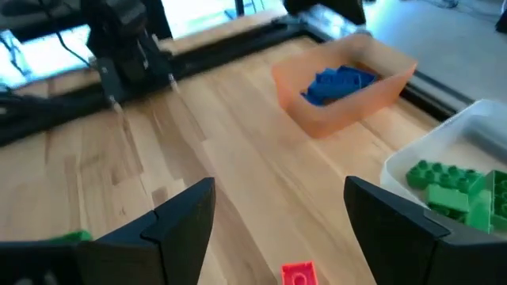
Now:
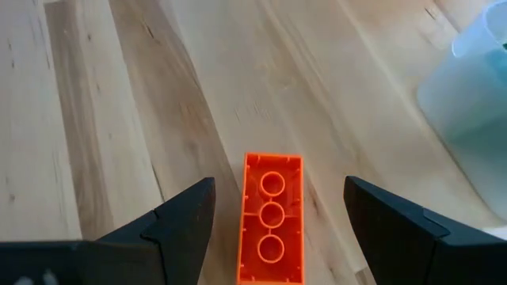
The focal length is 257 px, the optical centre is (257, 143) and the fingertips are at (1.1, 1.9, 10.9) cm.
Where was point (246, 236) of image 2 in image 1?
out of view
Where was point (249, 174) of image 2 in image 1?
[285, 277]
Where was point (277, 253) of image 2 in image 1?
out of view
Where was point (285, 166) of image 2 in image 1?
[305, 268]
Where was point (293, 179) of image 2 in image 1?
[311, 275]
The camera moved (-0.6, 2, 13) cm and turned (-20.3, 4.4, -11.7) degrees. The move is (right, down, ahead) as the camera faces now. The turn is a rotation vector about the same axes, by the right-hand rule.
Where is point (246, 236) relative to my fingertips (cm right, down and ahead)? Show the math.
Match in image 1: out of view, so can't triangulate
Depth by eye ≈ 12.7 cm
Right of the camera = (x − centre x) × depth / focal length = (246 − 257) × 12.7 / 257 = -0.5 cm
Down from the camera = (y − centre y) × depth / focal length = (236 − 143) × 12.7 / 257 = 4.6 cm
From the fingertips = (right, down, depth) − fingertips = (-0.5, 4.6, 12.7) − (1.1, 1.9, 10.9) = (-1.6, 2.7, 1.8) cm
Between the fingers? no
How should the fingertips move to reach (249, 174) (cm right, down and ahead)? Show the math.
Match in image 1: (285, 277)
Lens distortion: small
Without the rotation = (285, 277) rotated by (20.3, -4.4, 11.7) degrees = (247, 177)
Disparity in y = 177 − 174 = 3 px, too small to triangulate
Depth by eye ≈ 13.9 cm
Right of the camera = (x − centre x) × depth / focal length = (249 − 257) × 13.9 / 257 = -0.4 cm
Down from the camera = (y − centre y) × depth / focal length = (174 − 143) × 13.9 / 257 = 1.7 cm
From the fingertips = (right, down, depth) − fingertips = (-0.4, 1.7, 13.9) − (1.1, 1.9, 10.9) = (-1.5, -0.2, 3.0) cm
Between the fingers? no
